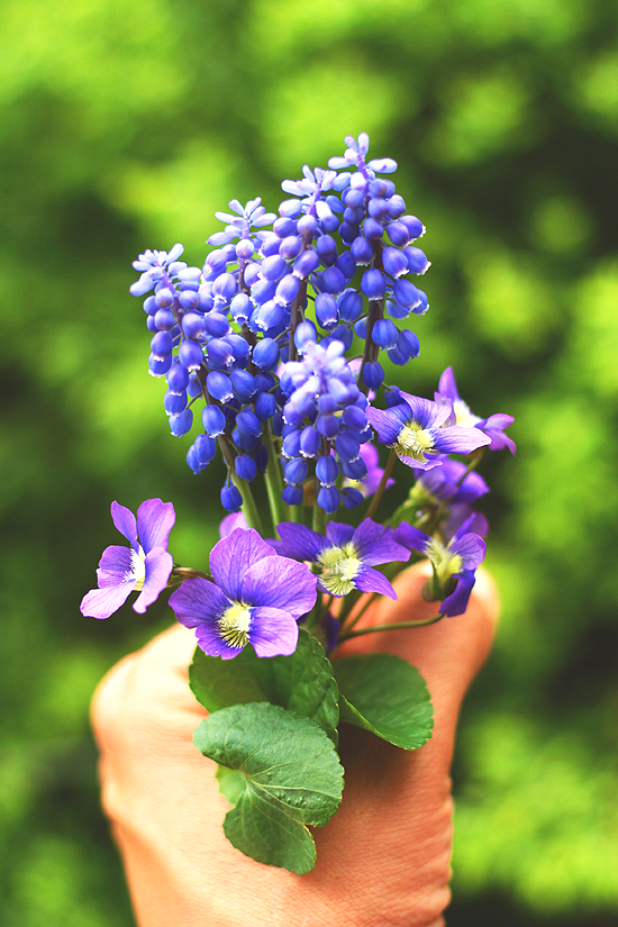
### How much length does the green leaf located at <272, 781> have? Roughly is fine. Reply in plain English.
The real-world length of the green leaf located at <272, 781> comes to approximately 37 mm.

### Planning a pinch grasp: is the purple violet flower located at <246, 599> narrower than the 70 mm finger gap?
yes

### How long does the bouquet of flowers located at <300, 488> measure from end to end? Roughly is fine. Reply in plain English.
Based on the photo, the length of the bouquet of flowers located at <300, 488> is estimated at 154 mm.

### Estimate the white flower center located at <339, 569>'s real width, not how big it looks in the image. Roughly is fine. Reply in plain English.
To fit around the white flower center located at <339, 569>, the fingers should spread 11 mm.

